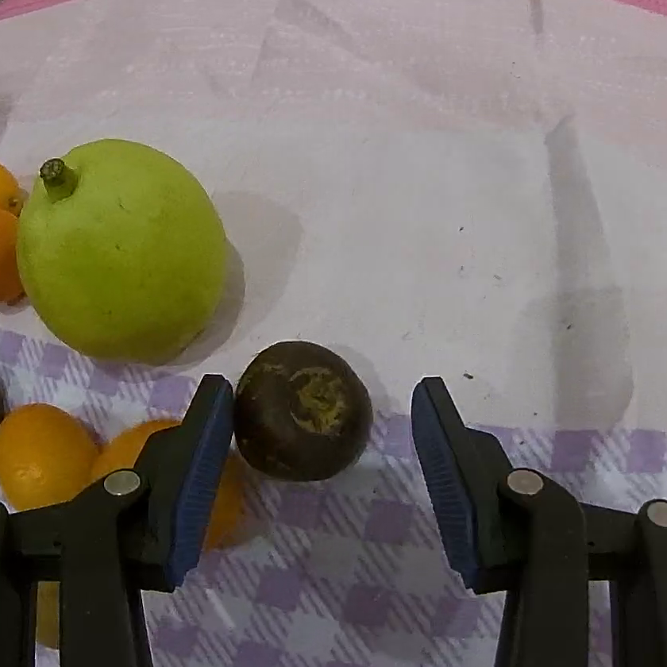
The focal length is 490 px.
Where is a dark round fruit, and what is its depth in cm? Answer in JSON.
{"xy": [305, 411], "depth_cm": 11.2}
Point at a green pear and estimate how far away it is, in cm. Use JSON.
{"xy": [119, 239], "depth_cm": 11.3}
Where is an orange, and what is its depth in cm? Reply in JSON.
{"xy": [44, 451], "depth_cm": 11.4}
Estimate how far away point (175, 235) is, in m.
0.12
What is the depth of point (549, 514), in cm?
6.7
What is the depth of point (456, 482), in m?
0.08
